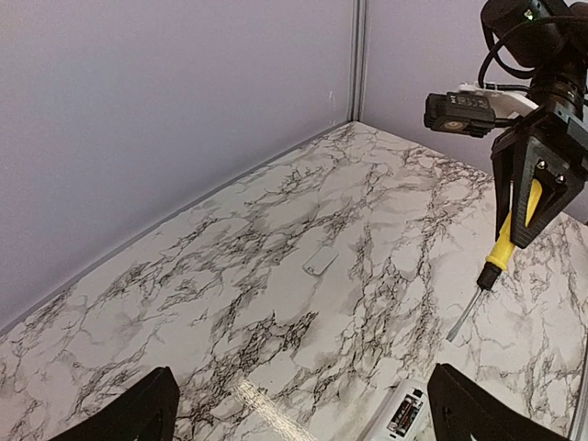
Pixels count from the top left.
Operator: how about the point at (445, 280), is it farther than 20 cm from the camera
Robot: Yes.
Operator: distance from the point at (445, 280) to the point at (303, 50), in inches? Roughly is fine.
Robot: 22
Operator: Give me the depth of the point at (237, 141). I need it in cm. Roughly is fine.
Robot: 62
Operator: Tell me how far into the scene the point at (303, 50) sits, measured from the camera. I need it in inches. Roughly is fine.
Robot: 25
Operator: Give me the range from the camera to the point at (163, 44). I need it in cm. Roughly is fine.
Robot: 40
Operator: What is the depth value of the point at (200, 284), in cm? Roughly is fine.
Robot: 43
